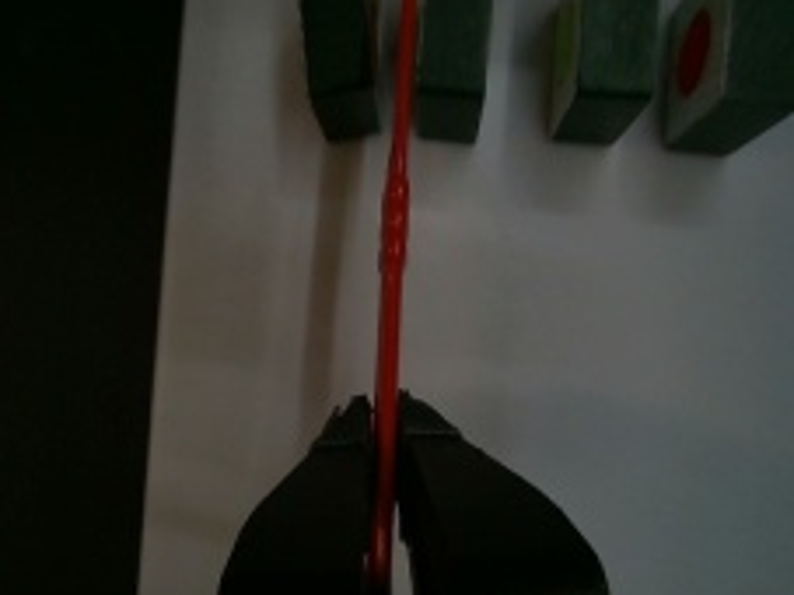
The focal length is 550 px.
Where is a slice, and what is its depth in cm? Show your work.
Pixel: (348, 36)
Edges: (306, 38), (369, 32)
Apparent span = sqrt((369 - 306)^2 + (38 - 32)^2) = 63 px
Actual span ≈ 2.1 cm
Distance from the camera = focal length * actual span / apparent span = 550 * 2.1 / 63 = 18.3 cm
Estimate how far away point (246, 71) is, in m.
0.224
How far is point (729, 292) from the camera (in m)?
0.195
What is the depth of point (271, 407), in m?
0.220
